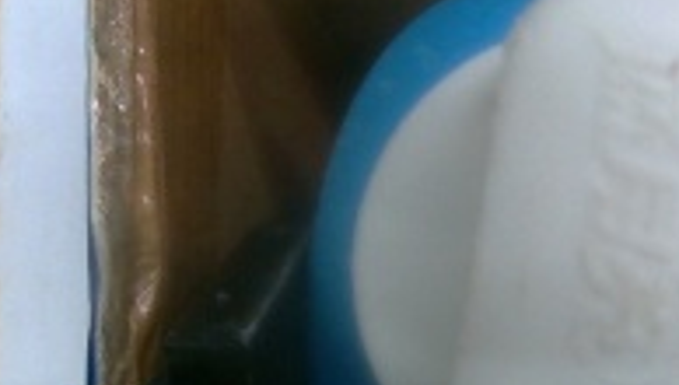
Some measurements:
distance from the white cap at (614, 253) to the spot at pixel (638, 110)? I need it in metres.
approximately 0.012 metres
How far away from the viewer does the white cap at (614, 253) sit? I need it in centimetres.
approximately 5.8 centimetres
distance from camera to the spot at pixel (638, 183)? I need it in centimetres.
approximately 5.8 centimetres
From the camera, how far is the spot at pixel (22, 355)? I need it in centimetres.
approximately 26.8 centimetres
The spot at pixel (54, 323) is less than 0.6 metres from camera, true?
yes
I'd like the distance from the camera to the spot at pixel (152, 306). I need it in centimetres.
approximately 7.6 centimetres
